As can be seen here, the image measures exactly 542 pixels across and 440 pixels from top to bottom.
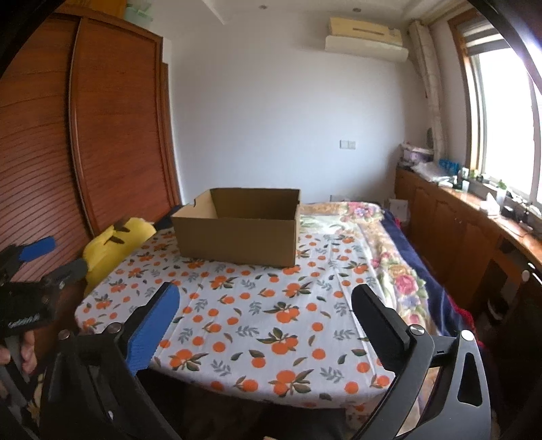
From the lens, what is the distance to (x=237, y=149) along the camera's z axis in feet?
7.10

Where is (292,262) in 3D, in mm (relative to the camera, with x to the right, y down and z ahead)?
(62, 88, 473)

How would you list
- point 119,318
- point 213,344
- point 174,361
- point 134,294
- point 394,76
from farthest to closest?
1. point 394,76
2. point 134,294
3. point 119,318
4. point 213,344
5. point 174,361

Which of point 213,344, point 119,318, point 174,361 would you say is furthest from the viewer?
point 119,318

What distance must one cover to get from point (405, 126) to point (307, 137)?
1155 mm

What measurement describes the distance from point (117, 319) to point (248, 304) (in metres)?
0.29

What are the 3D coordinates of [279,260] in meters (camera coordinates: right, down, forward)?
(0.033, 0.084, 0.478)

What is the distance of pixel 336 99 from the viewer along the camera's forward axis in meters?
1.77

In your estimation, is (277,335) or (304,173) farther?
(304,173)

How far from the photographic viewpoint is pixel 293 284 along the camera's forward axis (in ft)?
1.40

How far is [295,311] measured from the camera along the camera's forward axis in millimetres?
357

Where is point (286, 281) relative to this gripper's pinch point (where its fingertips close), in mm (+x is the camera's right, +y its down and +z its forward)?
(44, 87, 309)

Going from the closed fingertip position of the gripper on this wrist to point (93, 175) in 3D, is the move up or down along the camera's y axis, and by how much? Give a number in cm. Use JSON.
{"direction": "up", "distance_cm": 26.1}

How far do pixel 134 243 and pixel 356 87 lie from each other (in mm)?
2303

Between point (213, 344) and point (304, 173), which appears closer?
point (213, 344)

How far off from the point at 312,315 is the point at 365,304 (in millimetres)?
286

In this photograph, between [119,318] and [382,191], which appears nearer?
[119,318]

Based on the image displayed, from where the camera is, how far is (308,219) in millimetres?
1337

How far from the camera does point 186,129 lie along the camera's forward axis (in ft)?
6.99

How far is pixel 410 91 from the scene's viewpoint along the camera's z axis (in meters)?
1.53

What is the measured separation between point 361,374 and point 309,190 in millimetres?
2141

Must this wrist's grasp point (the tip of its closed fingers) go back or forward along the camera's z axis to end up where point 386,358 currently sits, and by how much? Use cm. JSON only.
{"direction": "back", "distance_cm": 6.5}

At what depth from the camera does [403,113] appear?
1.67 metres

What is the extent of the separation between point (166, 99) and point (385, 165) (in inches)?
101.72

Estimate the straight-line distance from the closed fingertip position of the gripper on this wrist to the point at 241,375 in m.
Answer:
0.22

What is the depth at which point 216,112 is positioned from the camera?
200.8 centimetres

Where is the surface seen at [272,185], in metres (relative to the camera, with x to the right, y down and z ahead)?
(0.079, -0.428, 2.293)
